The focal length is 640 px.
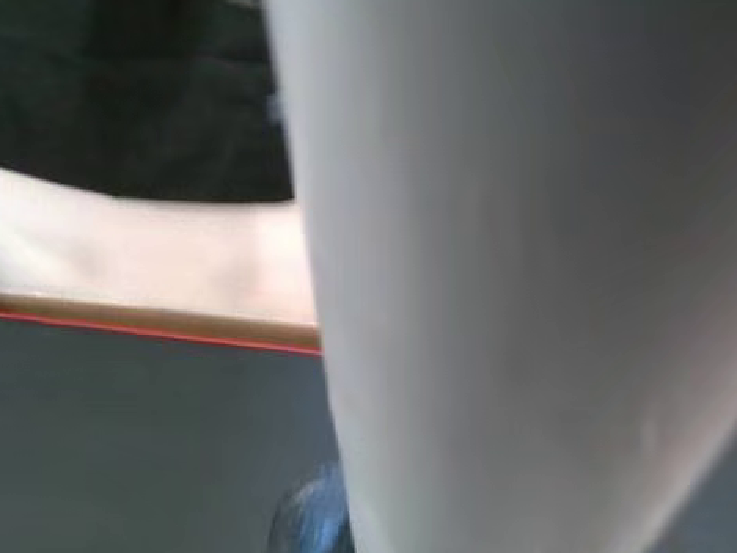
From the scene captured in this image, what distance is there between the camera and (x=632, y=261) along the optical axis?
0.044 m

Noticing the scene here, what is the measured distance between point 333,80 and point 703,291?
30mm

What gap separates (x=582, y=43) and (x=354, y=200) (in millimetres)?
19

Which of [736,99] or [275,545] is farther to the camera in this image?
[275,545]

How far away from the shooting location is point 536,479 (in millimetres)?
54

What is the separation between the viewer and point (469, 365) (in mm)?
49

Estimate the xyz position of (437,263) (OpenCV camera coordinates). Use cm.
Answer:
(0.5, -0.1, 4.6)

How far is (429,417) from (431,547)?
15mm

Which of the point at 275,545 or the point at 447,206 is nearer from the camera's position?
the point at 447,206

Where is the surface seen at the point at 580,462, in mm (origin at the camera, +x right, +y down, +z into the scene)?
(18, 16, 53)

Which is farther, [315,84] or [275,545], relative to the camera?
[275,545]

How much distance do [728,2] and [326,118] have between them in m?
0.026

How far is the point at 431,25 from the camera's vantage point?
0.040 m

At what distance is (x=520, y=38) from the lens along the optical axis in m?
0.039

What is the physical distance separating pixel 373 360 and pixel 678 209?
0.086 ft

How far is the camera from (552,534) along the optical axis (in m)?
0.057

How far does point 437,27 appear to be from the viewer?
0.040 metres

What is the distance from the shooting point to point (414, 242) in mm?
46

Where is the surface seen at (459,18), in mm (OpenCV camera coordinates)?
(6, -16, 40)

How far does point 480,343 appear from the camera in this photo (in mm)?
48

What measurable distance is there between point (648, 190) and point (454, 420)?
0.077 feet
